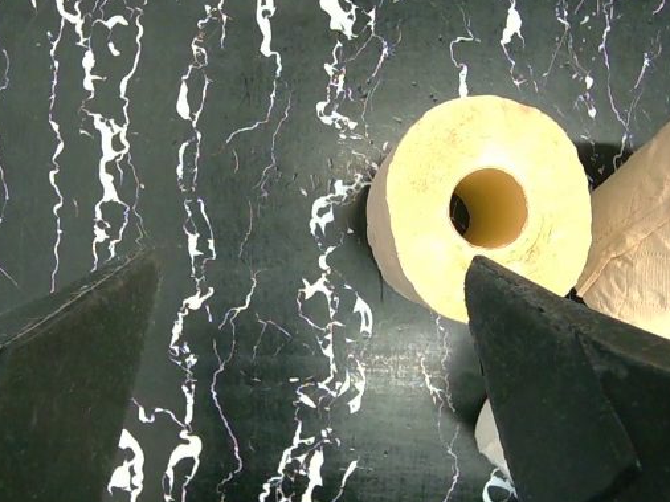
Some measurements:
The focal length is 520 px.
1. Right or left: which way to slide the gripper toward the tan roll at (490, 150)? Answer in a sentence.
The answer is right.
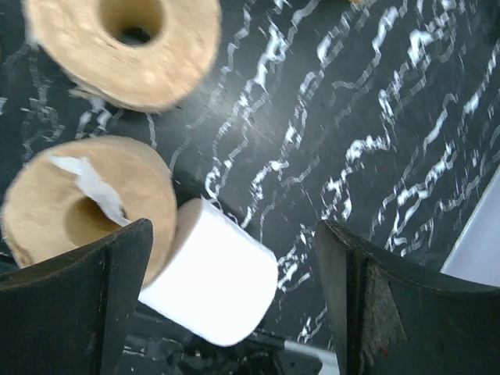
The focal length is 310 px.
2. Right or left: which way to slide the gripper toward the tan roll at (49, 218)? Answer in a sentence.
The answer is left.
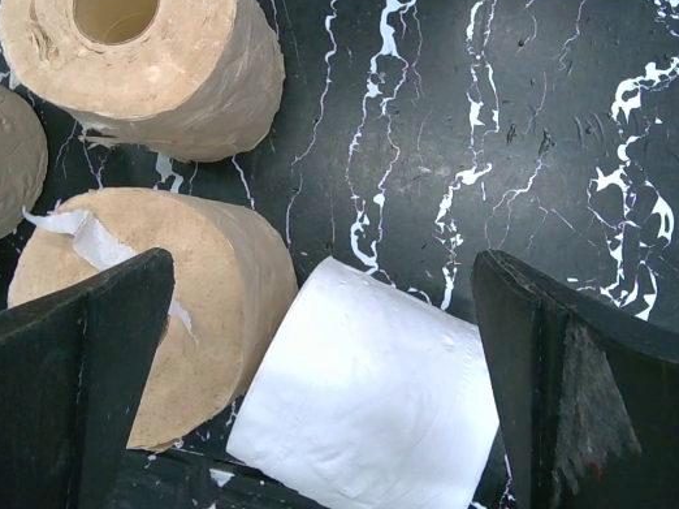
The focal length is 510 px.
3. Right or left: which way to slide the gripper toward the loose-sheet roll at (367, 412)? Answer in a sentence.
The answer is right.
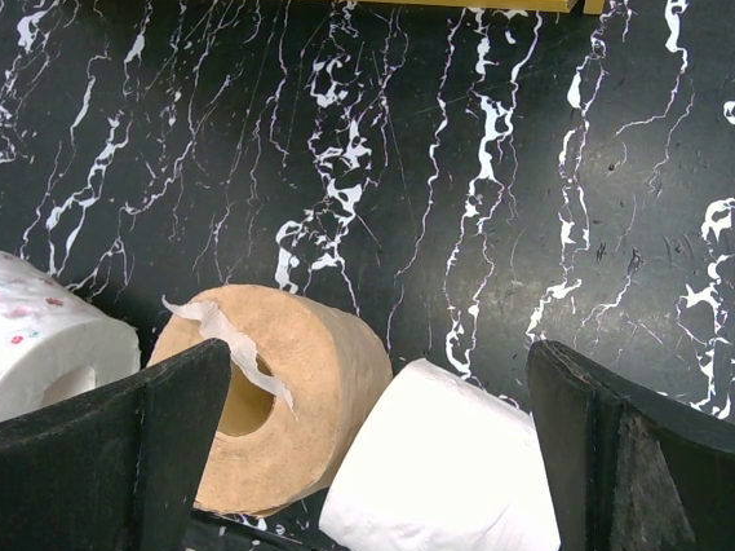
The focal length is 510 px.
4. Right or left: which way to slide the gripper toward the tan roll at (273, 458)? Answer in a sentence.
The answer is left.
